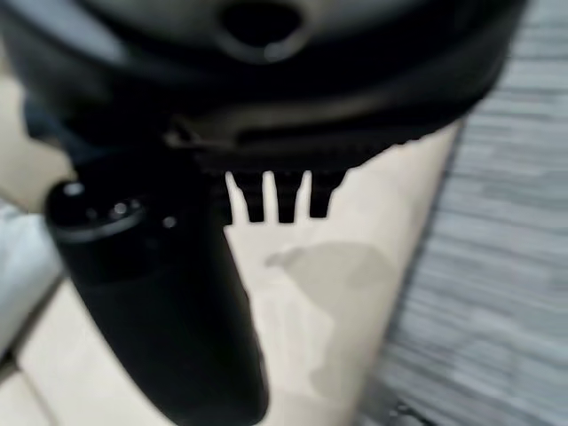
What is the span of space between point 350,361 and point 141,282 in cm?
23.1

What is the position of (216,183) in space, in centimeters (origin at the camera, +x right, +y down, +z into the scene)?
(-2.4, -1.4, 9.6)

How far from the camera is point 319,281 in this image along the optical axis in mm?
253

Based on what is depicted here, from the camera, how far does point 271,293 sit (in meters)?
0.26

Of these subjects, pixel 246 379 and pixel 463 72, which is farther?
pixel 246 379

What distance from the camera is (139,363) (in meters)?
0.08

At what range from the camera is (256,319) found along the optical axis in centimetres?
25.8

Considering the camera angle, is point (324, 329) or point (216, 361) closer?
point (216, 361)

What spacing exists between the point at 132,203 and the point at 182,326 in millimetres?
37

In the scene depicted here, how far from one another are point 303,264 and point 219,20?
237mm

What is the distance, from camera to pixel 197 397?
9.3 centimetres

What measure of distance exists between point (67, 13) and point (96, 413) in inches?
14.70

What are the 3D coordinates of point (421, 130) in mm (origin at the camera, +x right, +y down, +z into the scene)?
(31, -21, 61)

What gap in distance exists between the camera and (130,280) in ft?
0.22

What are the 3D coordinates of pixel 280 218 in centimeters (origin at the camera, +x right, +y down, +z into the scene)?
(-0.1, -0.2, 14.3)

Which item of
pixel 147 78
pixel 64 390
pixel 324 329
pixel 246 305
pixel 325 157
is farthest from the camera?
pixel 64 390

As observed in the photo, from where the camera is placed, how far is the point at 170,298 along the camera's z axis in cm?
7.2

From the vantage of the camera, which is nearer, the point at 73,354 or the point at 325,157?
the point at 325,157

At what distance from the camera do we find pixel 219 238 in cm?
8.4

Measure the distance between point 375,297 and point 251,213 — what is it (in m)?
0.18

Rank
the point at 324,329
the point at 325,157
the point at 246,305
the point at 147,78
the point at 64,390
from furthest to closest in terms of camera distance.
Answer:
the point at 64,390, the point at 324,329, the point at 246,305, the point at 325,157, the point at 147,78

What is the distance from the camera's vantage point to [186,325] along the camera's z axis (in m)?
0.08

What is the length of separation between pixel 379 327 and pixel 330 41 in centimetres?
28.0
